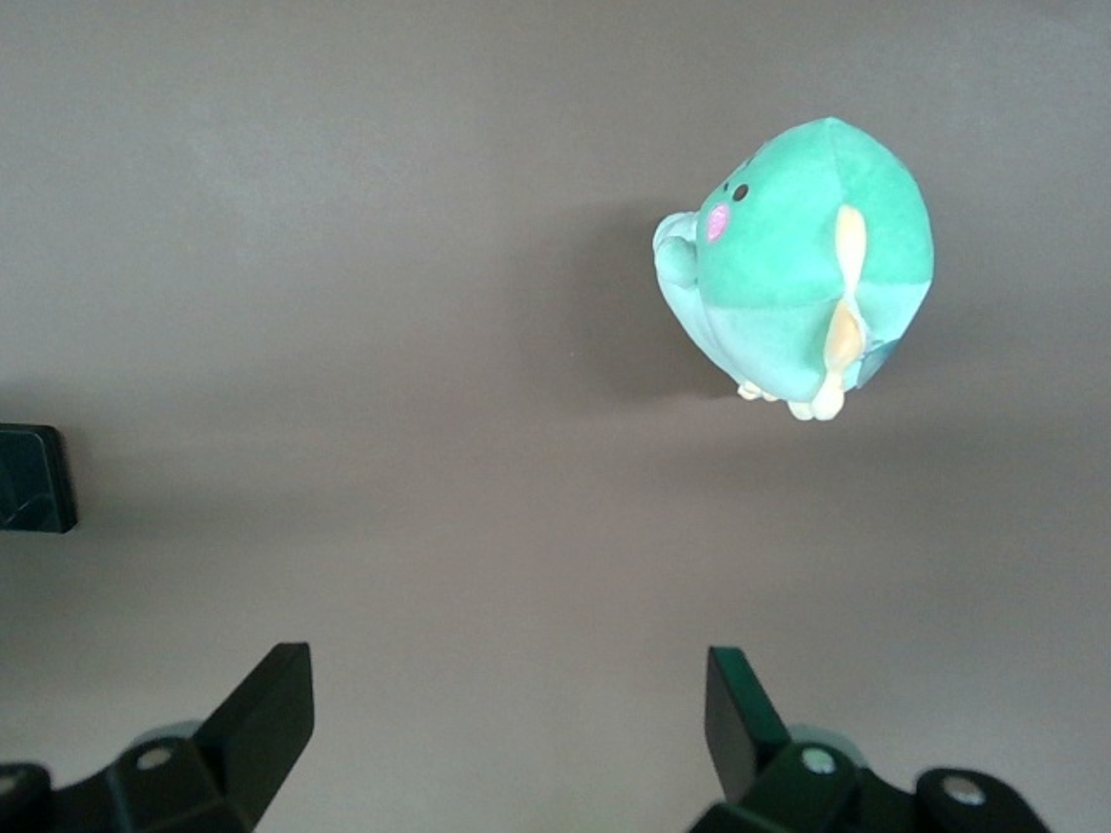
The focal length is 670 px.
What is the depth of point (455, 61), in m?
0.423
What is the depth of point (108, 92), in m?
0.437
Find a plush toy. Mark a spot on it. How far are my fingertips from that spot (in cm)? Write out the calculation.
Where the fingertips would meet: at (515, 663), depth ≈ 16.4 cm
Plush toy: at (795, 278), depth ≈ 28.2 cm
Forward = object depth - fingertip depth = 28.2 - 16.4 = 11.8 cm
Right of the fingertips ≈ 11.0 cm
Down from the fingertips ≈ -11.9 cm
Total distance = sqrt(forward^2 + right^2 + down^2) = sqrt(11.8^2 + 11.0^2 + (-11.9)^2) = 20.0 cm
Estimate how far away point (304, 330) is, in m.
0.476
